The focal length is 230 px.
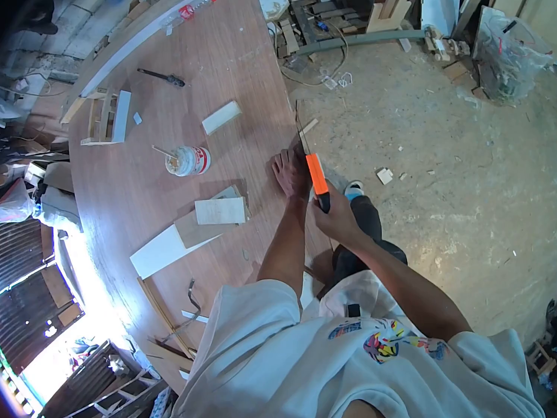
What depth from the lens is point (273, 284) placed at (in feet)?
1.034

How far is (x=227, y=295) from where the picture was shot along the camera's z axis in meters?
0.300

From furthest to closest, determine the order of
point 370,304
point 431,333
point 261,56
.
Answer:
point 261,56, point 370,304, point 431,333

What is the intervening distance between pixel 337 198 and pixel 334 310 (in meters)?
0.242

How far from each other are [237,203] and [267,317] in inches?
15.49

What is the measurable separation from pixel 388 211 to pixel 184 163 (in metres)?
1.166

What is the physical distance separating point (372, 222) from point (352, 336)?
581mm

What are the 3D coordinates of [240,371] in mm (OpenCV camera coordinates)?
(-40, 141, 165)

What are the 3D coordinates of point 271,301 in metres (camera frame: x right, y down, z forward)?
(-0.011, 0.119, 0.281)

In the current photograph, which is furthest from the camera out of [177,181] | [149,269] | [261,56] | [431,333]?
[149,269]

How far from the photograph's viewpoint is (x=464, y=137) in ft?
3.486

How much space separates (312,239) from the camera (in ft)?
2.088

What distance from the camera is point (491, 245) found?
114.9 centimetres

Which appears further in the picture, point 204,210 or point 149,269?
point 149,269

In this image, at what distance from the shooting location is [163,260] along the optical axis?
0.752m

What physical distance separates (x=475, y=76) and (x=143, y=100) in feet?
6.220

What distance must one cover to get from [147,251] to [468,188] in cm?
180.3

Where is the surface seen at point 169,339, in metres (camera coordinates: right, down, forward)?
(-0.531, 0.587, 0.861)

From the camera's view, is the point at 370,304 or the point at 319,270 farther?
the point at 319,270

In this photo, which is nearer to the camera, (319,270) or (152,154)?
(319,270)

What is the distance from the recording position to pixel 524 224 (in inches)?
40.97

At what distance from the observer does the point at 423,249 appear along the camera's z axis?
1.269 metres

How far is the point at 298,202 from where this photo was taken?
0.529 m
